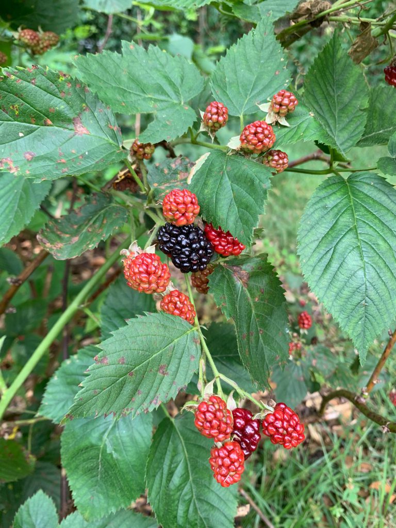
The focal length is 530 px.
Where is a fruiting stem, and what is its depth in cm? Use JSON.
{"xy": [203, 343], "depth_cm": 19.7}
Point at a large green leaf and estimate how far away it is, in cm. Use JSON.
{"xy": [139, 366], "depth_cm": 18.5}
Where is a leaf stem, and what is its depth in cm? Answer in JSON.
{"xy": [135, 176], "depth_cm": 20.0}
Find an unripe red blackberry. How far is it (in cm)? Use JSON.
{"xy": [246, 431], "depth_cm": 19.0}
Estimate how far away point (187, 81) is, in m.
0.219
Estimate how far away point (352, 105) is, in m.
0.207
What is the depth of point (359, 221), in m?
0.197
